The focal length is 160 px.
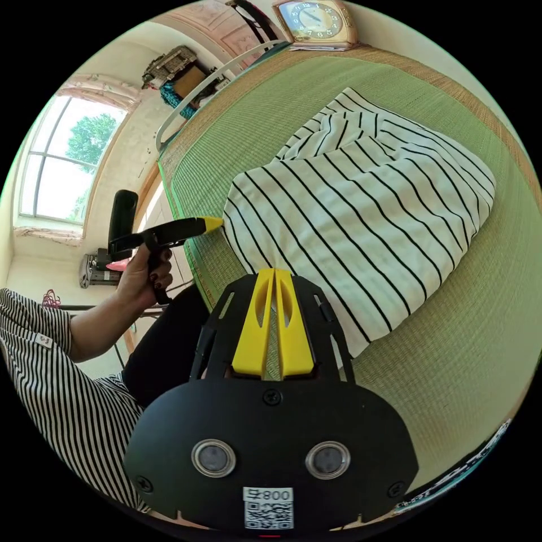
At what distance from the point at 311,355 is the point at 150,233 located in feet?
0.755

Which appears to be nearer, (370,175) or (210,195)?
(370,175)

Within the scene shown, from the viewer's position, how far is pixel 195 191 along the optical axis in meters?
0.314

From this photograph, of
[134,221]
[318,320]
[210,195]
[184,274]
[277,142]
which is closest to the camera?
[318,320]

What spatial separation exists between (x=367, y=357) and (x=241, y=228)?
22.6cm

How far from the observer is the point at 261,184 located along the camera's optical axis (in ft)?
0.620

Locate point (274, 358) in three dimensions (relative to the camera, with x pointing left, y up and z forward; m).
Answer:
(-0.002, -0.109, 0.195)

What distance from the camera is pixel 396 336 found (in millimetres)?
138

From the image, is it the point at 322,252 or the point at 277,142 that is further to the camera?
the point at 277,142

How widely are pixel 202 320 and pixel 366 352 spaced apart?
0.251m

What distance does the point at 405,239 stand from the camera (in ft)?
0.405

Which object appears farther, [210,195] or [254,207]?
[210,195]

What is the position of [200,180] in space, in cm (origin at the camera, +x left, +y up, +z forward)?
(17.0, 22.5, 31.0)

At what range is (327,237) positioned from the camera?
160 mm

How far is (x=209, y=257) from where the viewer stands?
26.0 centimetres

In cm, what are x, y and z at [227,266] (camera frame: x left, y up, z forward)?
(7.2, 1.5, 24.3)

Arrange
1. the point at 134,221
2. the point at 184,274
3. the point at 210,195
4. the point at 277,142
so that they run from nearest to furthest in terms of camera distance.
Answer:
the point at 277,142 < the point at 210,195 < the point at 184,274 < the point at 134,221

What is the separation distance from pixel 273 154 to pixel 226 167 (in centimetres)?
11.2

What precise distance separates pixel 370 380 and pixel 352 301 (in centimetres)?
10.8

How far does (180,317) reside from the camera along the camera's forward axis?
25.5 cm

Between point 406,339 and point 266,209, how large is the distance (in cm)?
23.0

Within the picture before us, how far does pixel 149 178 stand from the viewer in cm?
200.7

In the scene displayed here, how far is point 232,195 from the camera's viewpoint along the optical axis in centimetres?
20.4
